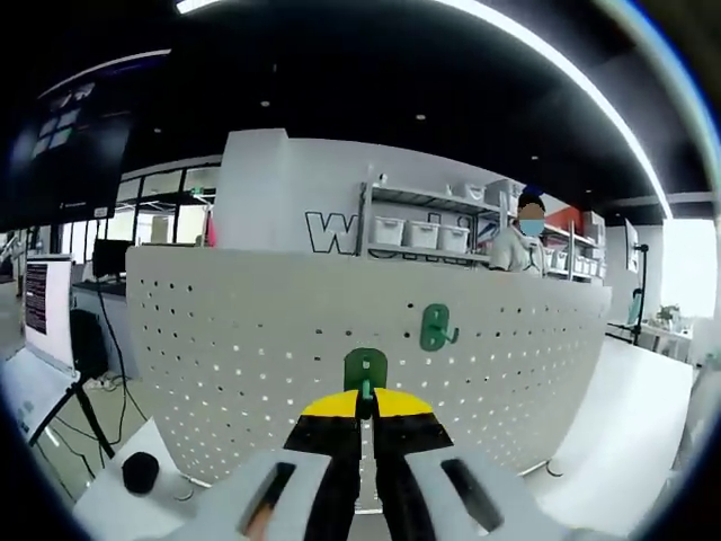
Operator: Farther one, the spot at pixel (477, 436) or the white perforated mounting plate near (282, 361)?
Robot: spot at pixel (477, 436)
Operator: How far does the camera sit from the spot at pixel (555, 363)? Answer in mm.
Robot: 231
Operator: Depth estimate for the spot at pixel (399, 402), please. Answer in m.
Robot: 0.088
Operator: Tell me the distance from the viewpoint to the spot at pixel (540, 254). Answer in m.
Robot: 1.304
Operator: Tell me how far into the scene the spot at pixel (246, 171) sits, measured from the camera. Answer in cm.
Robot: 231.6
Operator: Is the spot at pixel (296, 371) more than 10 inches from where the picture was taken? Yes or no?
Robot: No.
